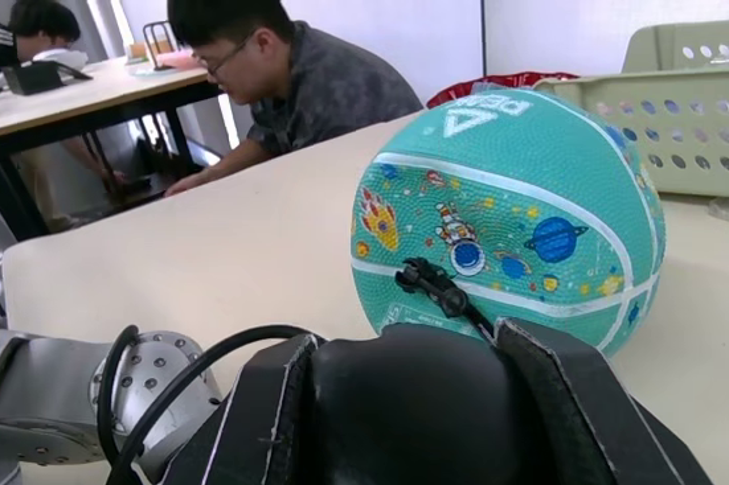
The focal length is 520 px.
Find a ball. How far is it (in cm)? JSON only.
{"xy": [510, 188], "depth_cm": 23.2}
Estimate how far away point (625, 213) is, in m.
0.236
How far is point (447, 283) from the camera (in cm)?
25.2
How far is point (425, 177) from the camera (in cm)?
25.7
